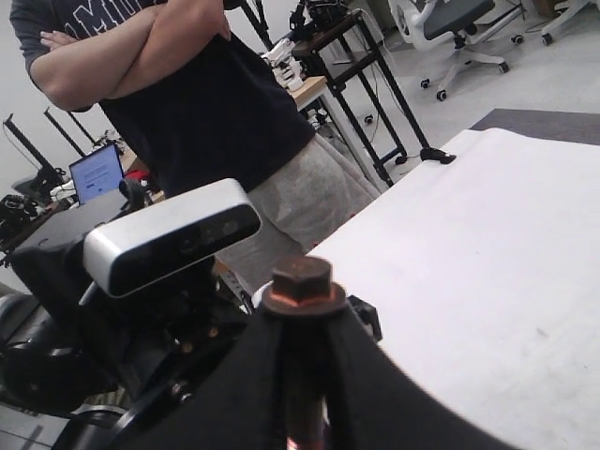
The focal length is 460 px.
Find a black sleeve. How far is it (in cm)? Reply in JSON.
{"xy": [32, 16], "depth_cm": 81.8}
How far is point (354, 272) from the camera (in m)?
0.636
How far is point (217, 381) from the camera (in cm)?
7.9
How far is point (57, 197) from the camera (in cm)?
215.6
